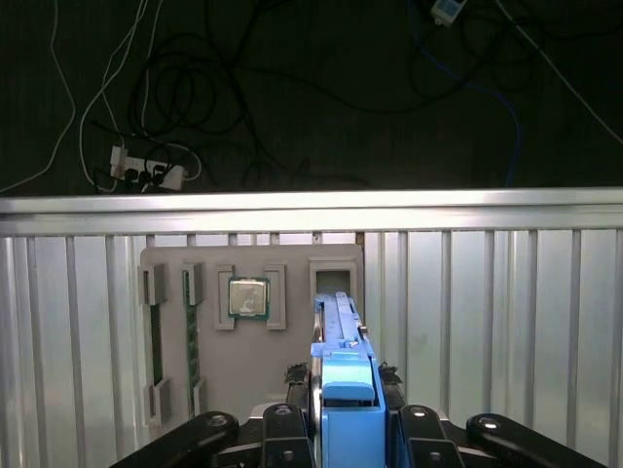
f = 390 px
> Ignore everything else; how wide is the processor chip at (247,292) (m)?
0.034m
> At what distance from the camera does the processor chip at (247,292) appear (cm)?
34.3cm
